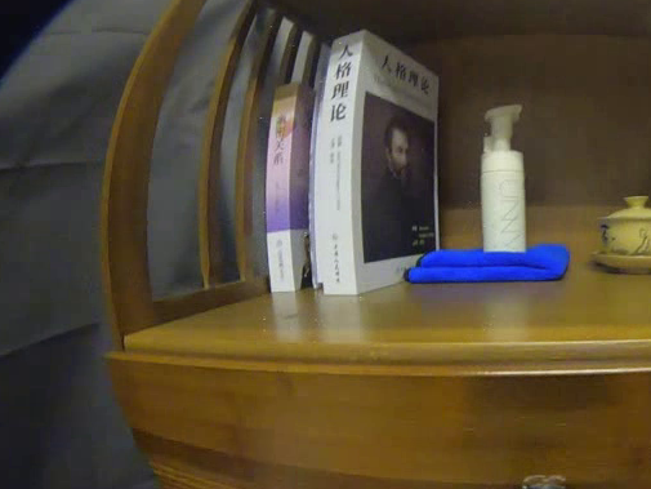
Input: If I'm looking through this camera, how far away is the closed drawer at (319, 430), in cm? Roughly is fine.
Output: 18 cm
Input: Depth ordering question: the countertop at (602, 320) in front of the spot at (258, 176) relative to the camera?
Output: yep
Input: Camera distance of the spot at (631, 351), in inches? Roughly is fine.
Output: 5 in
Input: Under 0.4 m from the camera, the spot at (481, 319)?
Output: yep
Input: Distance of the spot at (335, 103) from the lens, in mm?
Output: 353 mm
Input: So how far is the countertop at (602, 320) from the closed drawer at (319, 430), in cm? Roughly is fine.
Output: 15 cm
